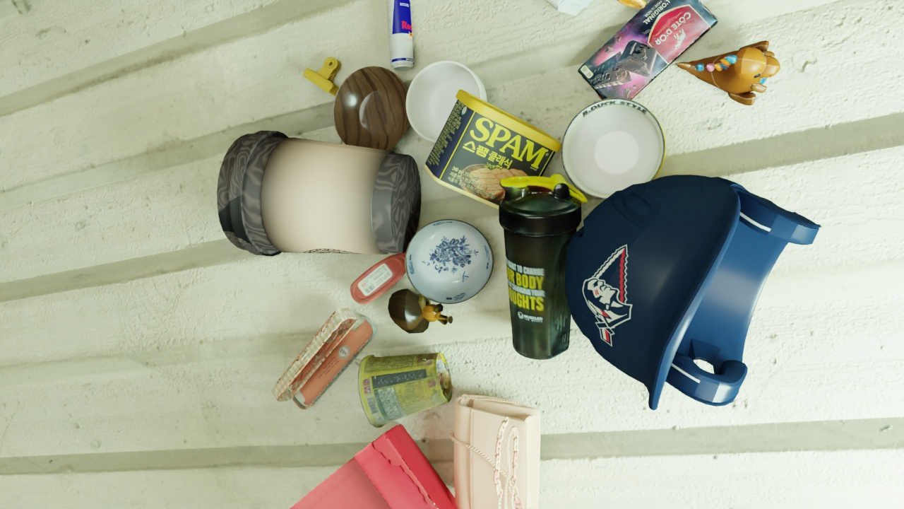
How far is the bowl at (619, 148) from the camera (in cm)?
77.1
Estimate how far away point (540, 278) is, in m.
0.73
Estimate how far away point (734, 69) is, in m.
0.68
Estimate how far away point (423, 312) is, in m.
0.85
